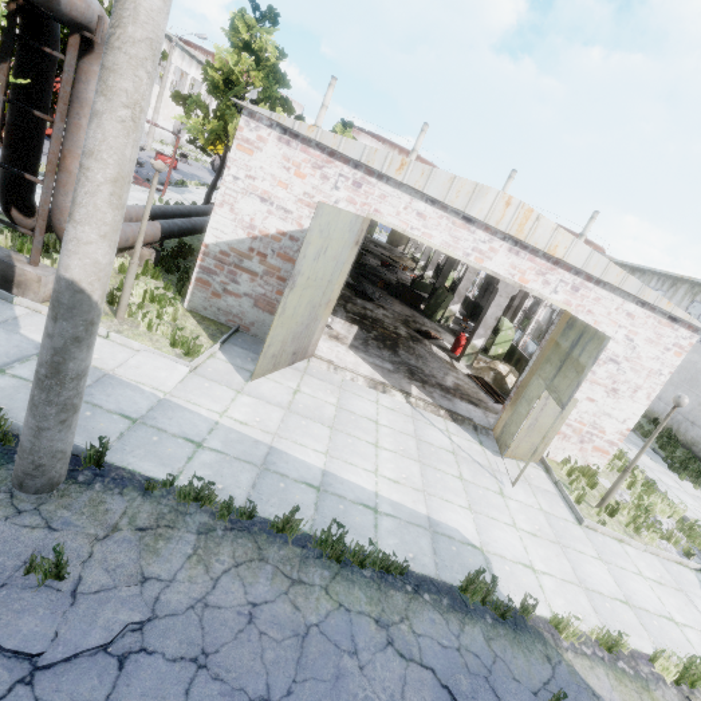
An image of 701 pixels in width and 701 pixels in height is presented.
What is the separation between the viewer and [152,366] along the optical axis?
8.19 metres

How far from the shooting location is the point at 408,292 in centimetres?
2431

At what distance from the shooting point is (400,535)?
22.0 ft

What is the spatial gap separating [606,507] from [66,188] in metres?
13.8

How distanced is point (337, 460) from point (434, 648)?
3.43 metres

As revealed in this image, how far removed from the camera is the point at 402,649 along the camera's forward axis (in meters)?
4.97

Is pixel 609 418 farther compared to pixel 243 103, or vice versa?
pixel 609 418

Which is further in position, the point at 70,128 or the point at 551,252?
the point at 551,252

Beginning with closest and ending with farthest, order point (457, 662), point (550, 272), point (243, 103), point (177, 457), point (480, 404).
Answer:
point (457, 662) → point (177, 457) → point (243, 103) → point (550, 272) → point (480, 404)

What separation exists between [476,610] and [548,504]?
4604mm

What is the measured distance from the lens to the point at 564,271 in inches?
410

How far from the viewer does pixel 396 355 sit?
14636 millimetres

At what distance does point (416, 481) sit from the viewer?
8273 mm

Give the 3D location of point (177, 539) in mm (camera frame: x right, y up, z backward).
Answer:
(-2021, -2226, -5184)

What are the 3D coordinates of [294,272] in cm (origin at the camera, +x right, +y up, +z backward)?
(-105, 149, -828)

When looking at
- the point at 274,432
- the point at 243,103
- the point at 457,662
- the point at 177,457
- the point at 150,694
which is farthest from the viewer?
the point at 243,103

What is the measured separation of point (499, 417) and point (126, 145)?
426 inches

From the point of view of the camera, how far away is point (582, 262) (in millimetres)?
10070

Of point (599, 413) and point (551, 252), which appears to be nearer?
point (551, 252)

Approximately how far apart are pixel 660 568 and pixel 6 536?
37.7 ft

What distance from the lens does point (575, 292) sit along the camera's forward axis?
10559 mm

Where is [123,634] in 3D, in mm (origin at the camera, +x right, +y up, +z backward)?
(-2074, -2618, -4081)

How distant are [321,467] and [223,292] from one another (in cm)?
576
